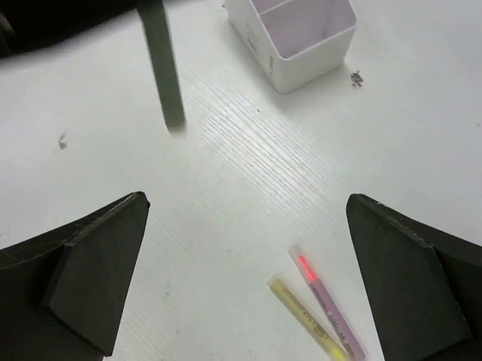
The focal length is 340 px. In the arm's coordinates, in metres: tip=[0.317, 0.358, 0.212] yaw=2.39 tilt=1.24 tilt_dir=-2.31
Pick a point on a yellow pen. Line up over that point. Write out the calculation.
Yellow pen: pixel (296, 308)
Going straight down, the gripper lands at: (260, 251)
Error right in the image ≈ 0.033 m
Error up in the image ≈ -0.053 m
Image right, in the arm's axes = (cos(yaw), sin(yaw)) = (cos(2.39), sin(2.39)) = (-0.731, 0.683)
Image up, in the arm's axes = (-sin(yaw), cos(yaw)) = (-0.683, -0.731)
Move = error right * image right + error up * image up = 0.033 * (-0.731, 0.683) + (-0.053) * (-0.683, -0.731) = (0.012, 0.061) m
New position = tip + move = (0.317, 0.358) + (0.012, 0.061) = (0.329, 0.419) m
Distance to move = sqrt(0.012^2 + 0.061^2) = 0.062 m
Already lined up (within 0.02 m)? 0.062 >= 0.02, so no
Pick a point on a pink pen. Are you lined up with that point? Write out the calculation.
Pink pen: pixel (346, 335)
Going straight down, the gripper lands at: (260, 251)
Error right in the image ≈ 0.077 m
Error up in the image ≈ -0.075 m
Image right, in the arm's axes = (cos(yaw), sin(yaw)) = (cos(2.39), sin(2.39)) = (-0.731, 0.683)
Image up, in the arm's axes = (-sin(yaw), cos(yaw)) = (-0.683, -0.731)
Move = error right * image right + error up * image up = 0.077 * (-0.731, 0.683) + (-0.075) * (-0.683, -0.731) = (-0.005, 0.107) m
New position = tip + move = (0.317, 0.358) + (-0.005, 0.107) = (0.312, 0.465) m
Distance to move = sqrt((-0.005)^2 + 0.107^2) = 0.107 m
Lined up (within 0.02 m)? 0.107 >= 0.02, so no
